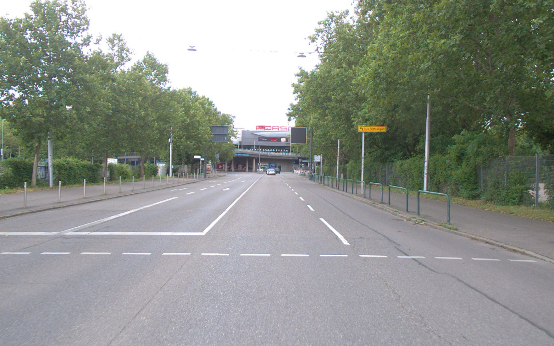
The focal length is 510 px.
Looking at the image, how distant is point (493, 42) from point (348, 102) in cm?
3023

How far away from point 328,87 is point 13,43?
26741 millimetres

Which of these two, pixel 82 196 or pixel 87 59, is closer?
pixel 82 196

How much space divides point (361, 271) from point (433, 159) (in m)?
24.7

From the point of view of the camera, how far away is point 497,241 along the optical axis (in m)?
11.3

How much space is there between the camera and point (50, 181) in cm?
2934

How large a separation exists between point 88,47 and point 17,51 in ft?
11.8

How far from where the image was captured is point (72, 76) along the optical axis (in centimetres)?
2768

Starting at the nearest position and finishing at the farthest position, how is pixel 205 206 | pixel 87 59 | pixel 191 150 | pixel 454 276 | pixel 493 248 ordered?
pixel 454 276 → pixel 493 248 → pixel 205 206 → pixel 87 59 → pixel 191 150

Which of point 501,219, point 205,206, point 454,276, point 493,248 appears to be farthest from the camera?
point 205,206

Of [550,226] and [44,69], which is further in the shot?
[44,69]

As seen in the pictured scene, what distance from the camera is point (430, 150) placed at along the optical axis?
33590 mm

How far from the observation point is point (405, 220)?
16.5 meters

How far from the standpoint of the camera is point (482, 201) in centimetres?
2293

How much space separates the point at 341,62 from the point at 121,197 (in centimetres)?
2547

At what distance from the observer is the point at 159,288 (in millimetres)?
6612

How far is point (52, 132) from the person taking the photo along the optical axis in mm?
29409

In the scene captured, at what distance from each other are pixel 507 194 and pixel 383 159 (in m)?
26.6

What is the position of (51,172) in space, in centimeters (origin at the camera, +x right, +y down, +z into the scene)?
(-1289, -4, 2939)

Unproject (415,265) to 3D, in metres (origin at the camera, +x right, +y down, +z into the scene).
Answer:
(2.32, 1.47, 8.43)

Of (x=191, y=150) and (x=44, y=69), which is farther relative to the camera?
(x=191, y=150)

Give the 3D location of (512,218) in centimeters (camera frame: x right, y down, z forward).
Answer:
(760, 139, 1623)

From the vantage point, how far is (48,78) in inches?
1088
